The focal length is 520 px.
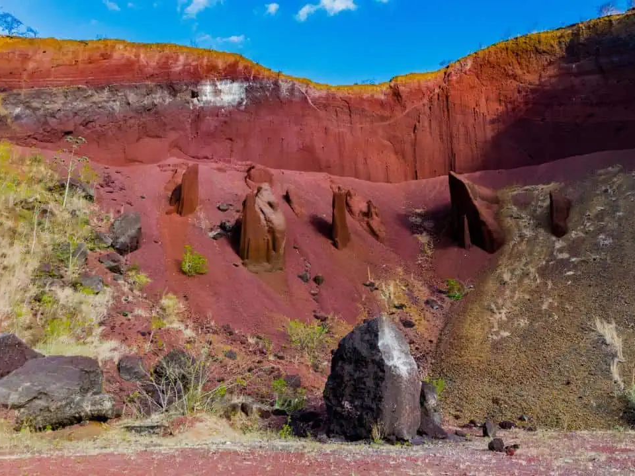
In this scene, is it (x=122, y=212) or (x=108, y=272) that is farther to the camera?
(x=122, y=212)

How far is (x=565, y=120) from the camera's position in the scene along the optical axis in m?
23.0

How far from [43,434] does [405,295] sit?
39.6 feet

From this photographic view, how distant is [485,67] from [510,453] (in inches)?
853

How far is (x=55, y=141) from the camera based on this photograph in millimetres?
19284

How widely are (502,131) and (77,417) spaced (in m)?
21.4

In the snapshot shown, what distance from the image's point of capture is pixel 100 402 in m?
9.26

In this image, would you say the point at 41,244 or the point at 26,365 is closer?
the point at 26,365

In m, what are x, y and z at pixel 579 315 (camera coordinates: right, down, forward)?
(7.40, 2.19, 14.35)

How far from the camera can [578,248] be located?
17.0 m

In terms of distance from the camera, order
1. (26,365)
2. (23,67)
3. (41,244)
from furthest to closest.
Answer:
(23,67), (41,244), (26,365)

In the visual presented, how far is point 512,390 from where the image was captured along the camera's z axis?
40.9 ft

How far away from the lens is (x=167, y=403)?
34.0 ft

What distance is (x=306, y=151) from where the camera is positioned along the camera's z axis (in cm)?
2348

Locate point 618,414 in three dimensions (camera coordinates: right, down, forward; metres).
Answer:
(6.31, 3.70, 10.64)

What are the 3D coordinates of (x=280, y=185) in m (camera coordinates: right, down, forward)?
(-1.47, -2.12, 20.80)

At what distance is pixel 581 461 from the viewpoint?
675cm

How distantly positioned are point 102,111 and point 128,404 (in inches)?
540

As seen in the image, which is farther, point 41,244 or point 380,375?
point 41,244

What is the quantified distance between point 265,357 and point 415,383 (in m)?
5.27

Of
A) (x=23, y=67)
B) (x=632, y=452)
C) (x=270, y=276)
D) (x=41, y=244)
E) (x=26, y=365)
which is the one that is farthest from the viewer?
(x=23, y=67)

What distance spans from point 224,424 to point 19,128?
14.9 metres

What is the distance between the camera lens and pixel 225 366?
40.4ft
